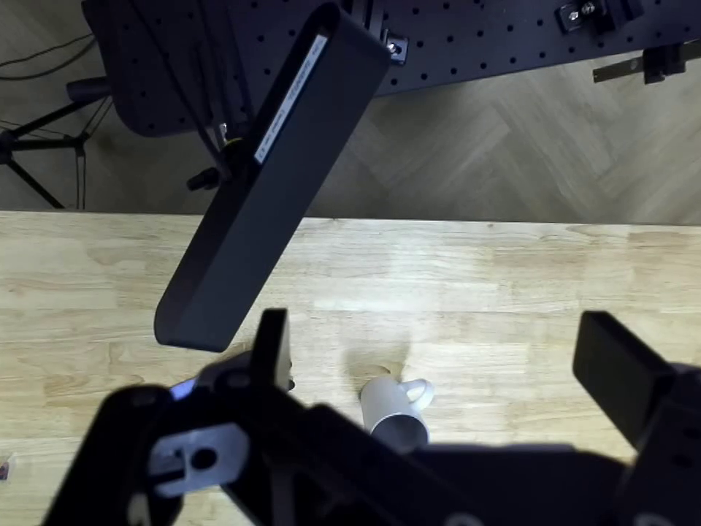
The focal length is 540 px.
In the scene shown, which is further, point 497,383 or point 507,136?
point 507,136

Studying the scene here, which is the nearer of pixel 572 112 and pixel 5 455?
pixel 5 455

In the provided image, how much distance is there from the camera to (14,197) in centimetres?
140.3

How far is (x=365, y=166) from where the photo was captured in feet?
4.765

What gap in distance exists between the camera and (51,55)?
135.5 cm

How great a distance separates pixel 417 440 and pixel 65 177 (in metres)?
1.166

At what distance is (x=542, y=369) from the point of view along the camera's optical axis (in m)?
0.858

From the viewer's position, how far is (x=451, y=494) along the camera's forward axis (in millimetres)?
76

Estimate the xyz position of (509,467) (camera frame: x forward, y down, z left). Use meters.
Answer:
(0.093, 0.035, -0.027)

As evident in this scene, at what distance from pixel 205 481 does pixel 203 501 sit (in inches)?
32.68

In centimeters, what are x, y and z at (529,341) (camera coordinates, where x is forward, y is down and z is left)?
(84.5, 12.3, -27.8)

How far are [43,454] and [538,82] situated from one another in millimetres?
1399

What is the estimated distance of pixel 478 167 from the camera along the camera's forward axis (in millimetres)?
1488

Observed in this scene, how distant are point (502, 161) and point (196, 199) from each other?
843 mm

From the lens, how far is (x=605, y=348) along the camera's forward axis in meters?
0.145

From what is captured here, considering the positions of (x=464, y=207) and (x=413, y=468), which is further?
(x=464, y=207)

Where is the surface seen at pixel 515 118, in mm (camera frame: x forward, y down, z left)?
(1468, -391, -447)

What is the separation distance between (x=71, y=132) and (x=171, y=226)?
2.766 feet

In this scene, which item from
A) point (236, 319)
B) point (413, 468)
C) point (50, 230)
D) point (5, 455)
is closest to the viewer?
point (413, 468)

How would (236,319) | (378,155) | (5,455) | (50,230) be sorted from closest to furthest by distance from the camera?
(236,319), (50,230), (5,455), (378,155)

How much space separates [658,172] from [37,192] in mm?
1704

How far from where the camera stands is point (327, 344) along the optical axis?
2.650ft

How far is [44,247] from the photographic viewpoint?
2.389 feet
